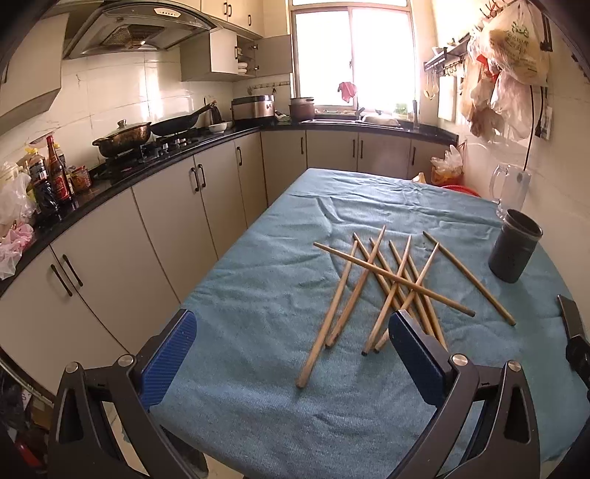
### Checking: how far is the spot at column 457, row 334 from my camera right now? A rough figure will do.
20 cm

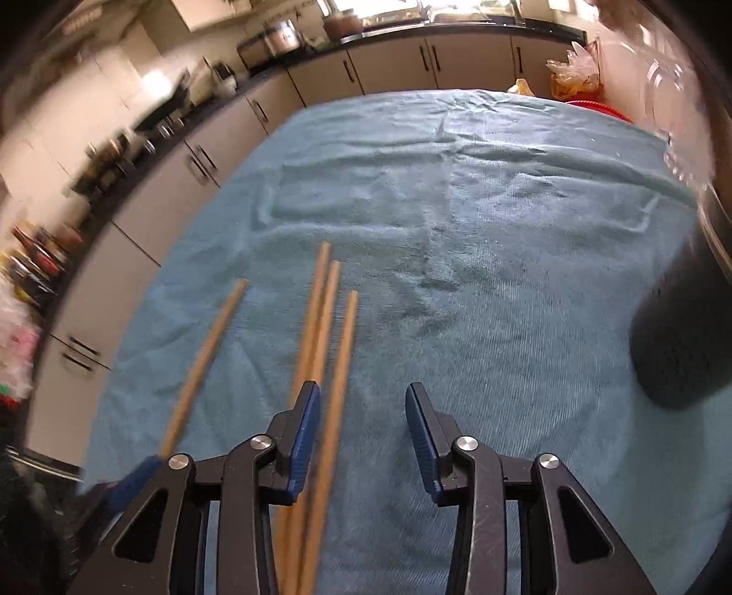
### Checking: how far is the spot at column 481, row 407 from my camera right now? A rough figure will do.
12 cm

